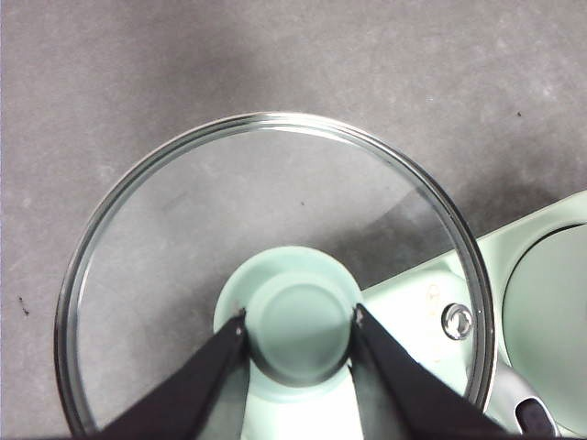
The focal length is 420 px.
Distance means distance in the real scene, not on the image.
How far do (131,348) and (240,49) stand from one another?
0.895 ft

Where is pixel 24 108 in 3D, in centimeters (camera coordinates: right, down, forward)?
(-23.3, -9.4, 35.2)

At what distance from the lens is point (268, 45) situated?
383mm

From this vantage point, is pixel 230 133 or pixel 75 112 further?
pixel 75 112

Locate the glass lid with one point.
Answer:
[276, 221]

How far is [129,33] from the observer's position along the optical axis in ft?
1.221

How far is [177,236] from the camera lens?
0.347 metres

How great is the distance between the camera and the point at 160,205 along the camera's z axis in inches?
13.73

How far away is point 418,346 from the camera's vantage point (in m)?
0.244

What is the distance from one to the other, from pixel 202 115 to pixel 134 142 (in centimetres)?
6.2

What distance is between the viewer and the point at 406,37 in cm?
39.8

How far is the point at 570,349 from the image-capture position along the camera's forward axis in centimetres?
23.3

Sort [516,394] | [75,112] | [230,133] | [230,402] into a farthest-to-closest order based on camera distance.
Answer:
[75,112] → [516,394] → [230,133] → [230,402]

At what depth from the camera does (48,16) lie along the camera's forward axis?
1.207 feet

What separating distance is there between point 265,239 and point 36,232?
0.183 metres

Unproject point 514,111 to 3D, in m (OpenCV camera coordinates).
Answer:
(0.201, -0.103, 0.394)

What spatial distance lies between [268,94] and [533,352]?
0.941 ft

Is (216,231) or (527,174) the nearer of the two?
(216,231)
